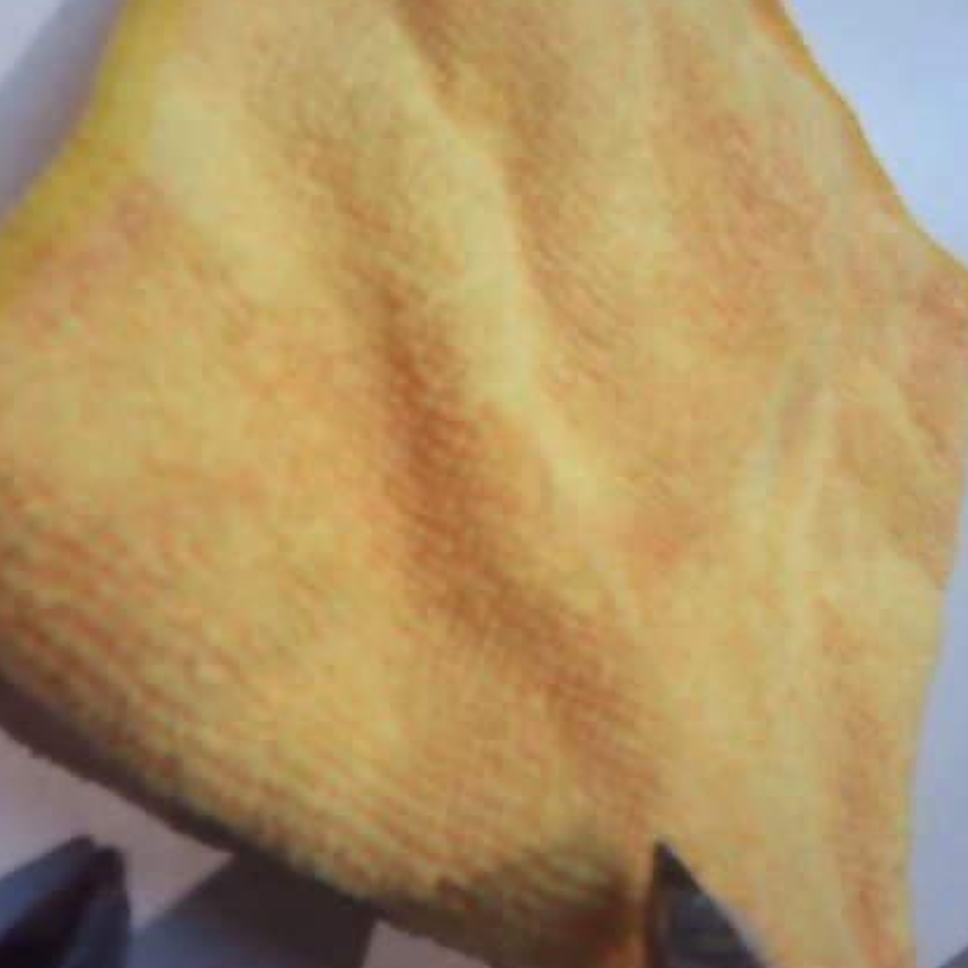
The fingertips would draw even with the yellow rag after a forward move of 3.6 centimeters.
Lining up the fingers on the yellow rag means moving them 0.4 centimeters to the right and 2.8 centimeters up.
